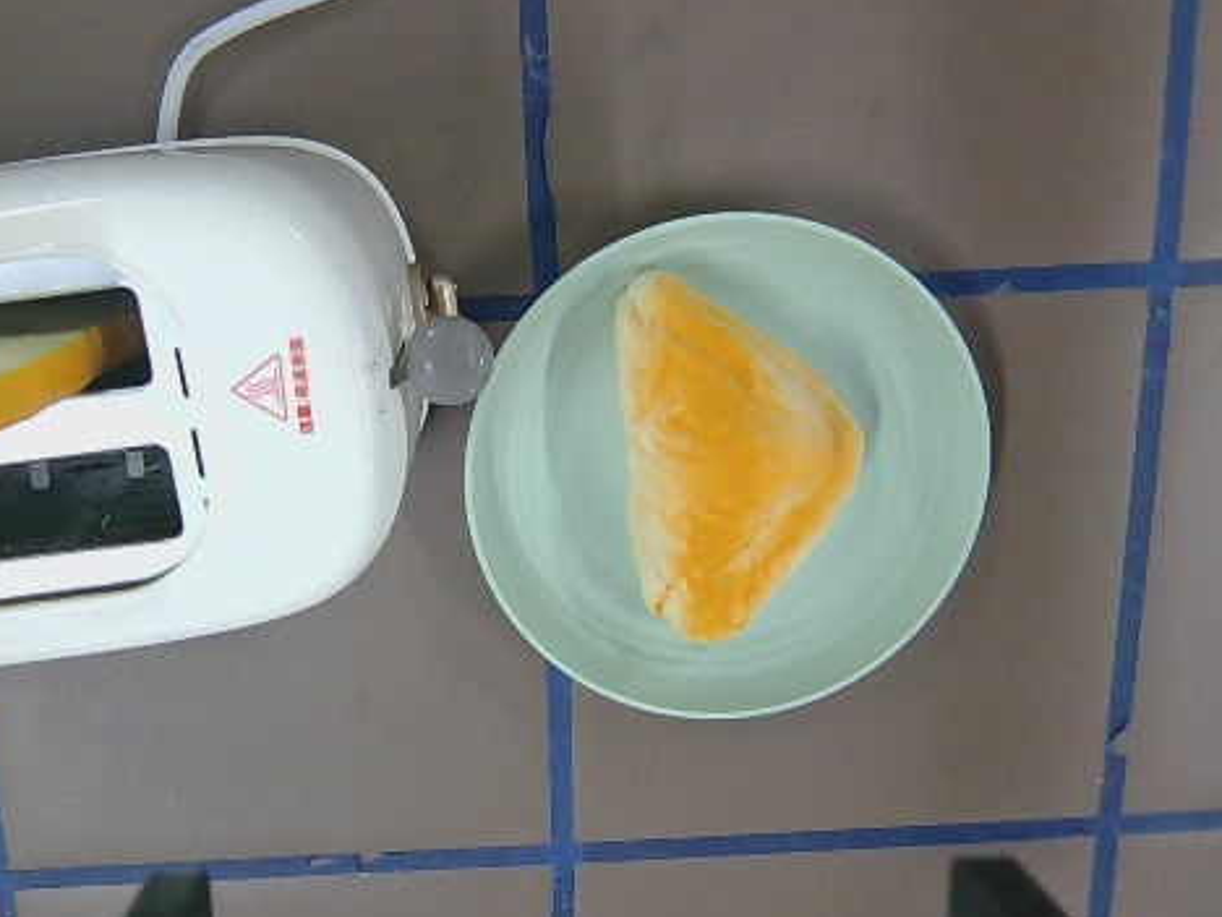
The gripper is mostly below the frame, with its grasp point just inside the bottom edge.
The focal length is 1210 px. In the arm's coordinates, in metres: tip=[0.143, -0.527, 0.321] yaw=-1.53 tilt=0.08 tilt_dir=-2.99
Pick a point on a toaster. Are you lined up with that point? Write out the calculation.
Toaster: pixel (212, 489)
Spot straight below the gripper: (508, 450)
Error right in the image ≈ -0.081 m
Error up in the image ≈ 0.019 m (as if seen from straight overhead; perspective puts the point's pixel below the landing spot)
Image right, in the arm's axes = (cos(yaw), sin(yaw)) = (cos(-1.53), sin(-1.53)) = (0.041, -0.999)
Image up, in the arm's axes = (-sin(yaw), cos(yaw)) = (0.999, 0.041)
Move = error right · image right + error up · image up = -0.081 · (0.041, -0.999) + 0.019 · (0.999, 0.041) = (0.016, 0.082) m
Target = tip + move = (0.143, -0.527) + (0.016, 0.082) = (0.159, -0.445) m
Length of the move = √(0.016² + 0.082²) = 0.084 m
Lined up (within 0.02 m)? 0.084 ≥ 0.02, so no
